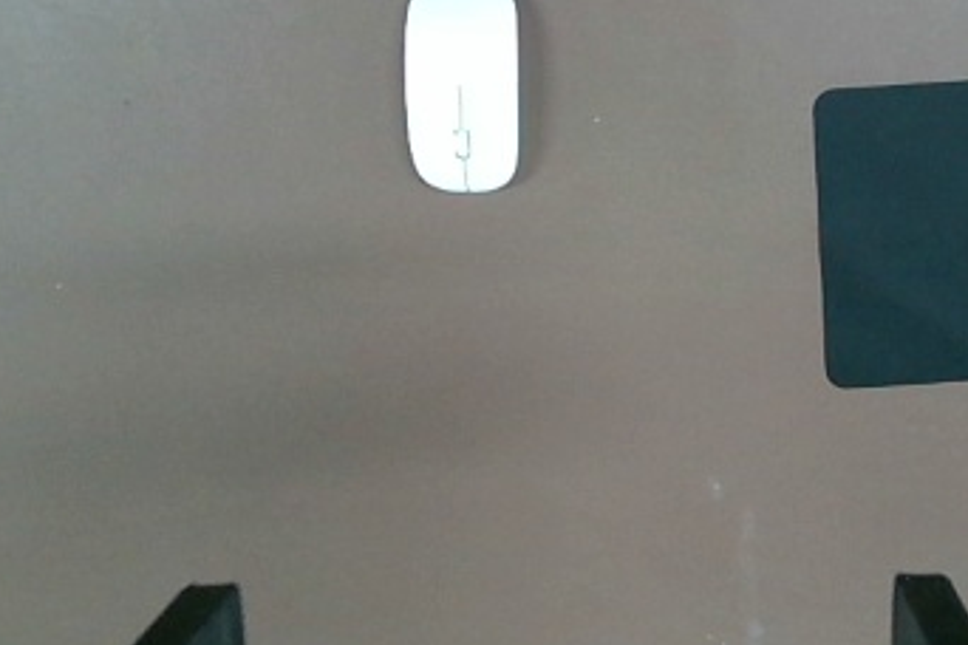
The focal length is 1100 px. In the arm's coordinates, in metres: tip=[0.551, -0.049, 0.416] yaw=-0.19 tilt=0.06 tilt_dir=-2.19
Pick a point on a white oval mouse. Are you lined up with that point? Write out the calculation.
White oval mouse: pixel (459, 60)
Spot straight below the gripper: (644, 186)
Offset right in the picture: about -0.094 m
Offset up in the picture: about 0.069 m
Picture right, in the arm's axes = (cos(yaw), sin(yaw)) = (cos(-0.19), sin(-0.19)) = (0.982, -0.189)
Picture up, in the arm's axes = (-sin(yaw), cos(yaw)) = (0.189, 0.982)
Move = offset right * picture right + offset up * picture up = -0.094 * (0.982, -0.189) + 0.069 * (0.189, 0.982) = (-0.079, 0.086) m
Goal = tip + move = (0.551, -0.049) + (-0.079, 0.086) = (0.472, 0.037) m
Length of the move = sqrt((-0.079)^2 + 0.086^2) = 0.117 m
Lined up (within 0.02 m)? 0.117 >= 0.02, so no
